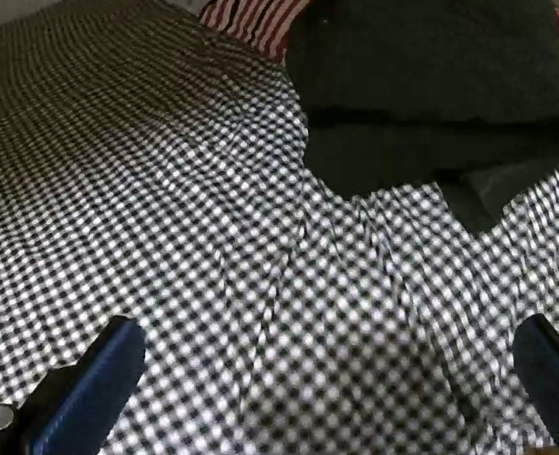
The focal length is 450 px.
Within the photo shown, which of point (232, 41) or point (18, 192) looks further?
point (232, 41)

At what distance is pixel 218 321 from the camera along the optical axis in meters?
0.356

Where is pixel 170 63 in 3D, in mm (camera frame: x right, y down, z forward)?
(-179, -256, 678)

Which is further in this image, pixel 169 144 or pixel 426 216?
pixel 169 144

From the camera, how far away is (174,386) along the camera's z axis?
323 mm

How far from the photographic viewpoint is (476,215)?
388mm

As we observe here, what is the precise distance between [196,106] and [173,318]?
31.7 centimetres

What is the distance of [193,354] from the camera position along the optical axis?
339 millimetres

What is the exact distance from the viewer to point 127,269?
40.1 cm

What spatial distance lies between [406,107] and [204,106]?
0.298 meters

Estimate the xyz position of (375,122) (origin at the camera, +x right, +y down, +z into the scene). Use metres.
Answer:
(0.086, -0.095, 0.395)

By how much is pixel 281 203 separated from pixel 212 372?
0.177 m

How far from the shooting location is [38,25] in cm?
91.2

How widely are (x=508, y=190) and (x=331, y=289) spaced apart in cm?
19.6

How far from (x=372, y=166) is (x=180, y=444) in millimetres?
291

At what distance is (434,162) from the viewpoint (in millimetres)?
397

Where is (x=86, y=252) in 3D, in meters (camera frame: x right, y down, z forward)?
(-0.191, 0.026, 0.419)

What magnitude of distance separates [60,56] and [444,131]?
735 mm

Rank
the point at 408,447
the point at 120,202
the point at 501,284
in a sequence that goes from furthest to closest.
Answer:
the point at 120,202, the point at 501,284, the point at 408,447

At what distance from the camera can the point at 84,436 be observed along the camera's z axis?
0.082 meters

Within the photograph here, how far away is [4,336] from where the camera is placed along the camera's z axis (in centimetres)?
35.8

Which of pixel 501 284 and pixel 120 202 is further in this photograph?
pixel 120 202

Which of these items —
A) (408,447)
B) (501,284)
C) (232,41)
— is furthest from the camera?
(232,41)
